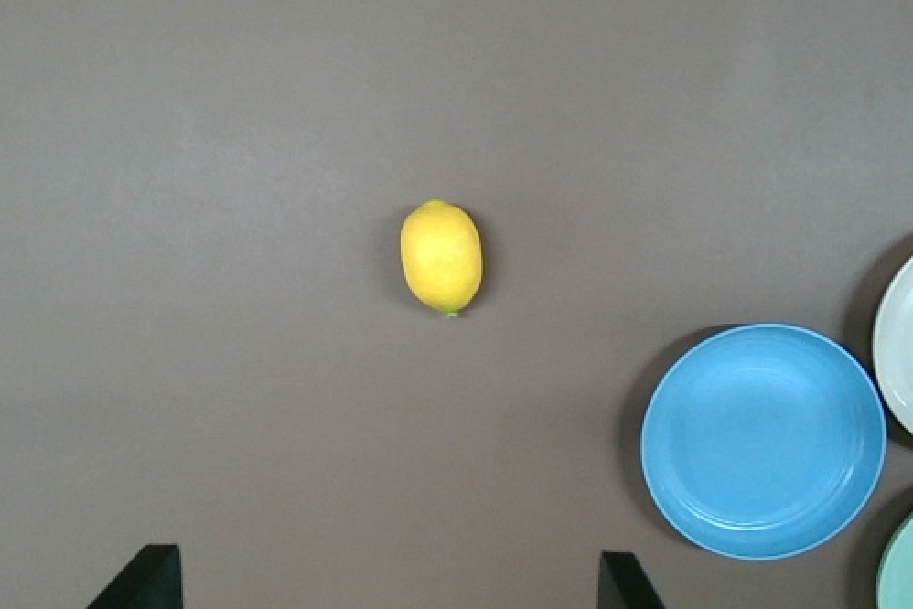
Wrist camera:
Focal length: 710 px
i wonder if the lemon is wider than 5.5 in no
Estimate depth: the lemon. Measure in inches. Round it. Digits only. 21
